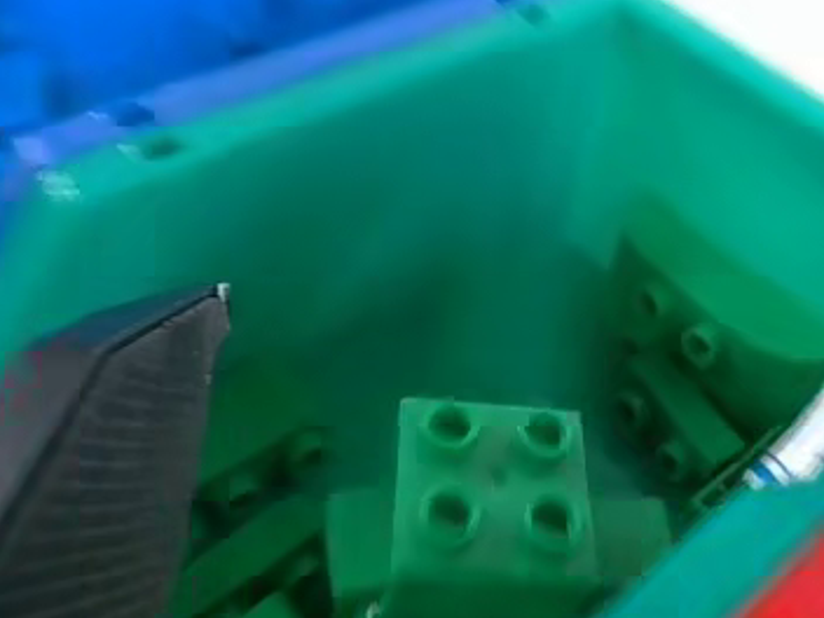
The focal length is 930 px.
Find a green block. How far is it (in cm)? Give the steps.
Position in the image: (665, 415)
Endpoints: (642, 443), (700, 392)
Size in the image = sqrt((700 - 642)^2 + (443 - 392)^2) = 77 px
Physical size ≈ 1.7 cm
Distance = focal length * physical size / size in the image = 930 * 1.7 / 77 = 20.5 cm
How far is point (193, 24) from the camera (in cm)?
27.5
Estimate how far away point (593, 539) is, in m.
0.15
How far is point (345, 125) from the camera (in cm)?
16.7
